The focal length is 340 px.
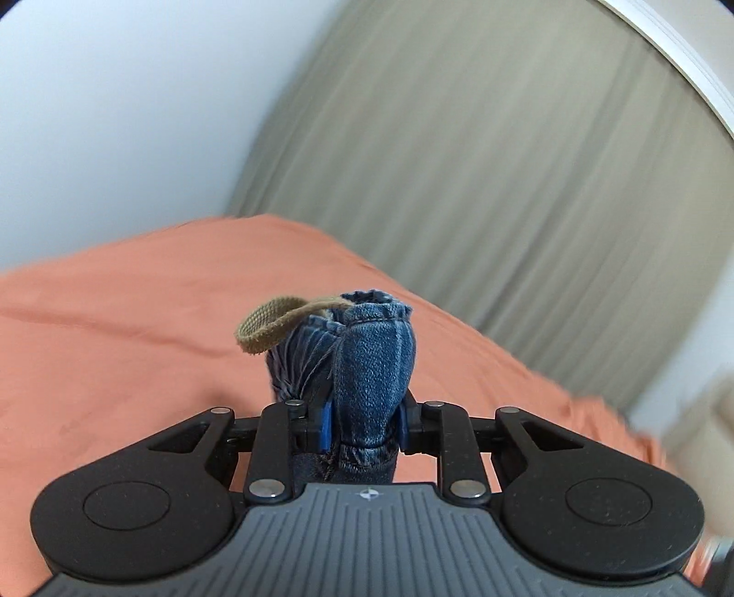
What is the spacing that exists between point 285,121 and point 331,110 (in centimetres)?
22.4

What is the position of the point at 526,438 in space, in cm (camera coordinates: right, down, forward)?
(3.9, 3.3, 7.7)

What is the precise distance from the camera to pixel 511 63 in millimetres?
1156

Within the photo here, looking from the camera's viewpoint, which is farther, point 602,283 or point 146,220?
point 602,283

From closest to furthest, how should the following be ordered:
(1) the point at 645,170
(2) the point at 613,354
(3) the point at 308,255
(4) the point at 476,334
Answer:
(3) the point at 308,255 < (4) the point at 476,334 < (1) the point at 645,170 < (2) the point at 613,354

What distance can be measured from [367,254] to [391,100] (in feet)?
2.39

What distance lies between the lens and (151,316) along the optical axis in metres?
0.37

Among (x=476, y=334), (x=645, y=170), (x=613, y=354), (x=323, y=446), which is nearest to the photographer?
(x=323, y=446)

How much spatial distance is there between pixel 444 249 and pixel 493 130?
1.959 feet

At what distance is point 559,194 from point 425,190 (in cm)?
62.4

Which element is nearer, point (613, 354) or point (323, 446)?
point (323, 446)

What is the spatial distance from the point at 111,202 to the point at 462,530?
3.822 ft

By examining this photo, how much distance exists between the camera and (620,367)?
1511 mm

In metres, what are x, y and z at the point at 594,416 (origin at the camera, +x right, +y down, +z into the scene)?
(0.635, 0.305, 0.799)

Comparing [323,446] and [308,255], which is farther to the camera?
[308,255]

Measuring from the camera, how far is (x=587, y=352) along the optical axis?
1520 mm

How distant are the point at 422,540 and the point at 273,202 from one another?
64.92 inches

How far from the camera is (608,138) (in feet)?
3.87

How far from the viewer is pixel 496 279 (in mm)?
1482

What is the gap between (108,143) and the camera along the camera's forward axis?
0.64m

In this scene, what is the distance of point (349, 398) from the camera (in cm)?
11.4

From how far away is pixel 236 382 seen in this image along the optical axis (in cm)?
36.8

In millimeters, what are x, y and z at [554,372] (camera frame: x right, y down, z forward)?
(934, 323, 1570)
